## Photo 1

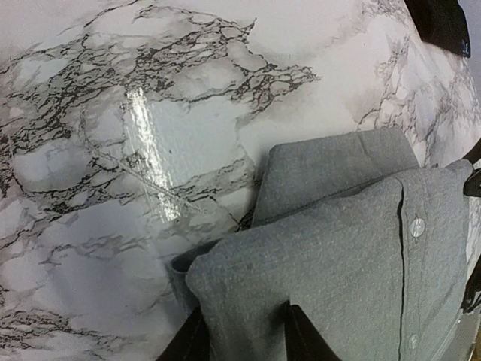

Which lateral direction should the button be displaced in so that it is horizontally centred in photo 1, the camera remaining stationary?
left
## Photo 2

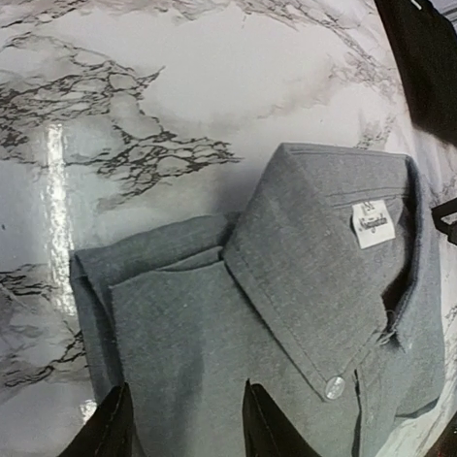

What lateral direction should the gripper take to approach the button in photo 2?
right
